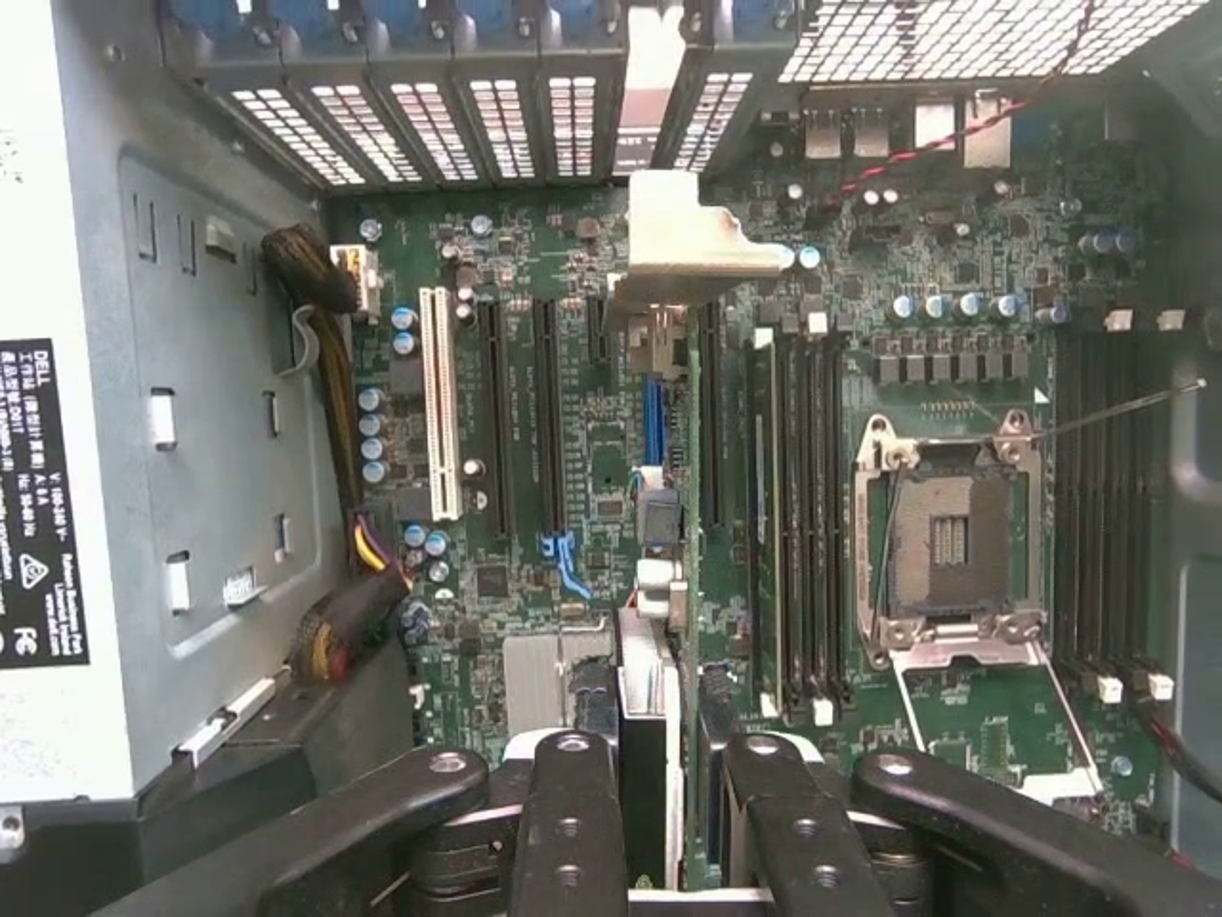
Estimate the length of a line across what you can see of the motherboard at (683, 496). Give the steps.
Physical size ~ 31.2 cm
Edges: (377, 517), (1162, 465)
Size in pixels = sqrt((1162 - 377)**2 + (517 - 465)**2) = 787 px
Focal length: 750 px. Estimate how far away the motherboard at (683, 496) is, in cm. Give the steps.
Depth = focal length * physical size / size in pixels = 750 * 31.2 / 787 = 29.7 cm
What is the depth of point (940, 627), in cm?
29.8
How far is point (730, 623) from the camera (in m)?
0.301
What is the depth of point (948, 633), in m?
0.298
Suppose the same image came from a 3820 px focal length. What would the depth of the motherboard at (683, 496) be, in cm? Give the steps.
Depth = focal length * physical size / size in pixels = 3820 * 31.2 / 787 = 151.4 cm
